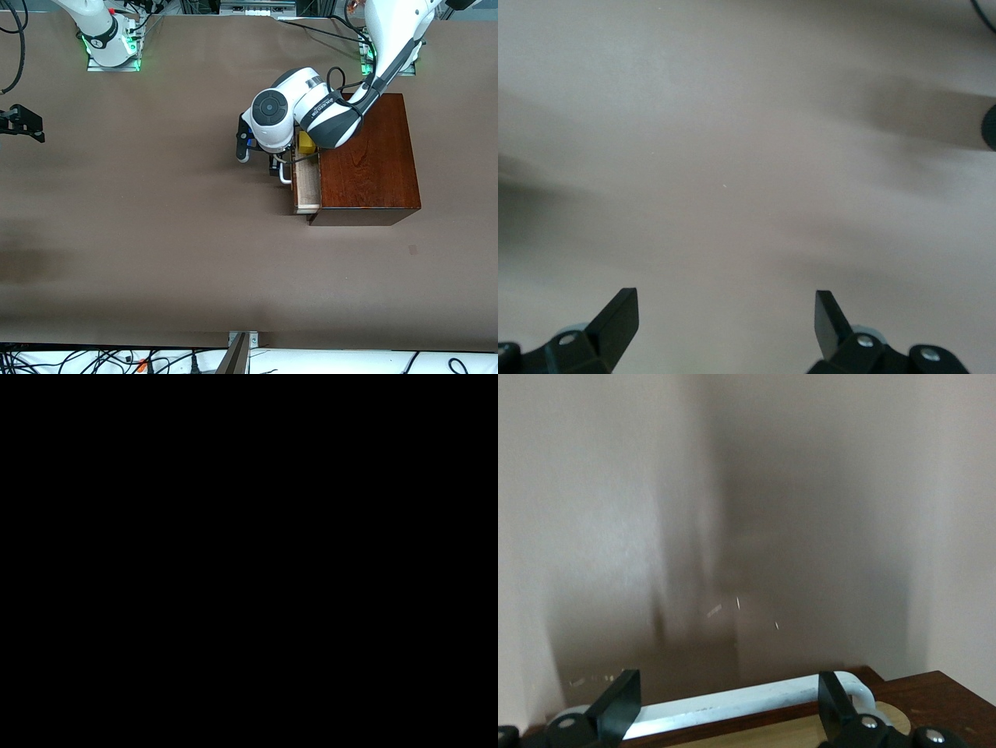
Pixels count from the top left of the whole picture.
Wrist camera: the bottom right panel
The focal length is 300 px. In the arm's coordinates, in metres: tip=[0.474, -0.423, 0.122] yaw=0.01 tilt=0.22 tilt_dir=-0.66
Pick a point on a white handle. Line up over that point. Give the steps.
White handle: at (747, 701)
Where the gripper would land: (730, 678)
Gap right in the picture ≈ 0.007 m
Gap up in the picture ≈ -0.004 m
Picture right, in the arm's axes = (cos(yaw), sin(yaw)) = (cos(0.01), sin(0.01)) = (1.000, 0.010)
Picture up, in the arm's axes = (-sin(yaw), cos(yaw)) = (-0.010, 1.000)
Move = gap right × picture right + gap up × picture up = 0.007 × (1.000, 0.010) + (-0.004) × (-0.010, 1.000) = (0.007, -0.004) m
Goal = tip + move = (0.474, -0.423) + (0.007, -0.004) = (0.481, -0.427) m
Distance to move = √(0.007² + (-0.004)²) = 0.008 m
Lined up already (within 0.02 m)? 0.008 < 0.02, so yes
